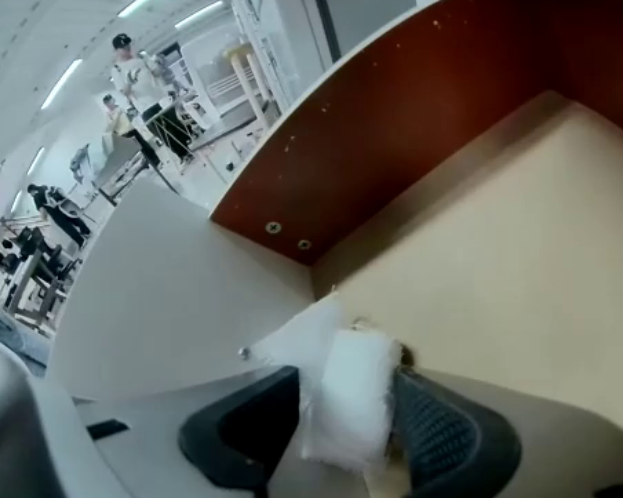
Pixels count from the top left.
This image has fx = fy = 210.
What distance separates the surface at (219,240) from the camera?
[A] 17.5 inches
[B] 5.8 inches
[C] 3.3 inches
[D] 10.0 inches
B
What's the distance to the surface at (314,232) from the camera position?
[A] 6.8 inches
[B] 11.7 inches
A
Let me know the depth of the surface at (246,385).
[A] 2.8 inches
[B] 4.3 inches
[C] 1.8 inches
[D] 6.6 inches
A
Pick the farther one: the surface at (248,275) or the surface at (528,298).
[A] the surface at (248,275)
[B] the surface at (528,298)
A
Using depth, how far is the surface at (382,156) from the surface at (246,385)?
[A] 5.8 inches
[B] 12.5 inches
[C] 2.7 inches
[D] 26.8 inches
A
What distance is there between the surface at (248,275) and the surface at (419,101)?
[A] 2.1 inches
[B] 3.6 inches
[C] 1.2 inches
[D] 6.3 inches
D
Give the depth of the surface at (382,156) relative to the camera.
[A] 5.1 inches
[B] 2.4 inches
A
